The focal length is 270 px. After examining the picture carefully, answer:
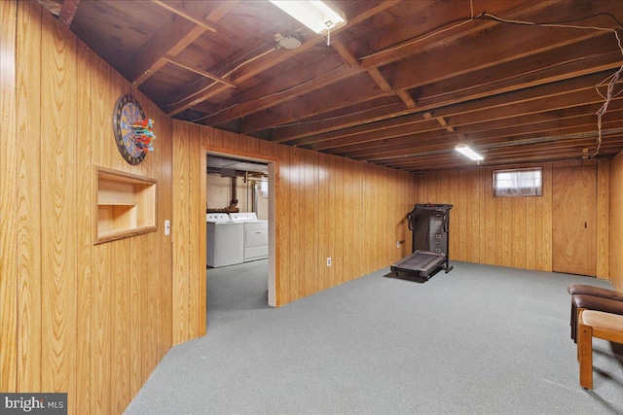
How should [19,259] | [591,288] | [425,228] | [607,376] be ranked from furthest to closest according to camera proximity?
[425,228], [591,288], [607,376], [19,259]

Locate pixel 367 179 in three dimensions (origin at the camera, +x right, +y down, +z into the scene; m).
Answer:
(1.09, -0.55, 5.30)

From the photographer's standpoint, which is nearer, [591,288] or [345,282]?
[591,288]

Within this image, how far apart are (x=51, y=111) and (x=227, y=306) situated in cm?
293

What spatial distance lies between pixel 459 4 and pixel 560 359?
9.42 feet

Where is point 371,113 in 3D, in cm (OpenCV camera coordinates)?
(57, -89, 258)

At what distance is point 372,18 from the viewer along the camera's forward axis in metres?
1.46

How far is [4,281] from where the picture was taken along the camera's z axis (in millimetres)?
991

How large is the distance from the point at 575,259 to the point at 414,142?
4272 millimetres

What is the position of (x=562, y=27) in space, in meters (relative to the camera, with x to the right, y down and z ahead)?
(1.26, -0.90, 1.37)

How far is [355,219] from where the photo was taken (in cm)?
497

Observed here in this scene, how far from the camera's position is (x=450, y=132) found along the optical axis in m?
3.12

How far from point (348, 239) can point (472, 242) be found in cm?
337

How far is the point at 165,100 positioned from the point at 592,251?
7.18 metres

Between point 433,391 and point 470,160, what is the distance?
445 centimetres

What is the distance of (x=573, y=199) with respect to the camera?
203 inches

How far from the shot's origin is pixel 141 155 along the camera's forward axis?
6.53ft

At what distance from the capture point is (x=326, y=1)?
1.10 m

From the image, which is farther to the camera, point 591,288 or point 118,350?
point 591,288

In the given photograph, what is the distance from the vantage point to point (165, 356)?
95.0 inches

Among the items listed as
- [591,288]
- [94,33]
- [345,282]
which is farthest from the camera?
[345,282]

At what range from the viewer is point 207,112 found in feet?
8.82
